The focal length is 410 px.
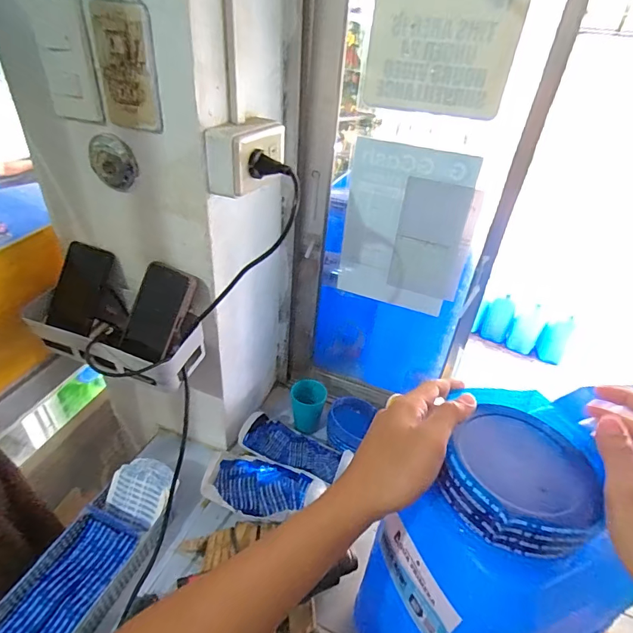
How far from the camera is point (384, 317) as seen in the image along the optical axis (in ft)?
2.82

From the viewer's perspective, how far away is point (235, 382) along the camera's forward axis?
74.3 cm

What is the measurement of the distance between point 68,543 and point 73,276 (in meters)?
0.40

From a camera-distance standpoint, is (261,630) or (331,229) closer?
(261,630)

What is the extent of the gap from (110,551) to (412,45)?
85.8cm

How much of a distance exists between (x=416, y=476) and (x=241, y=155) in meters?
0.40

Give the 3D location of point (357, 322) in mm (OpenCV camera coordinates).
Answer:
(88, 12, 873)

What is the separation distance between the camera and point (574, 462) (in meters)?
0.33

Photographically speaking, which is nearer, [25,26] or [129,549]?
[25,26]

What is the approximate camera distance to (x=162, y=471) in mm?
675

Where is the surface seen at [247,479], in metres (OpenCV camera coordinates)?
(-0.126, 0.296, 0.739)

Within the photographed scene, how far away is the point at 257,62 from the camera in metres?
0.53

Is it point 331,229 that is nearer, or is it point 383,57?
point 383,57

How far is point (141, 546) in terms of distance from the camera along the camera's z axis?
60.8 centimetres

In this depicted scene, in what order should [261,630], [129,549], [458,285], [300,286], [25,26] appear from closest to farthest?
[261,630], [25,26], [129,549], [458,285], [300,286]

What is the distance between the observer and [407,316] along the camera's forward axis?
84.7 cm

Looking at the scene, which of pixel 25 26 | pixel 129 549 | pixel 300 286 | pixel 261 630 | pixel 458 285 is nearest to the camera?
pixel 261 630

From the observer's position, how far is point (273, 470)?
747 mm

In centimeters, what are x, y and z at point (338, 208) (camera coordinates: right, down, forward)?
(4.2, -20.4, 76.7)

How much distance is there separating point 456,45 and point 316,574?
0.64 metres

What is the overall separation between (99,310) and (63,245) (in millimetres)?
111

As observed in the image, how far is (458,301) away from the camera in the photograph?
0.73 metres

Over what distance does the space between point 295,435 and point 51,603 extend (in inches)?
17.25
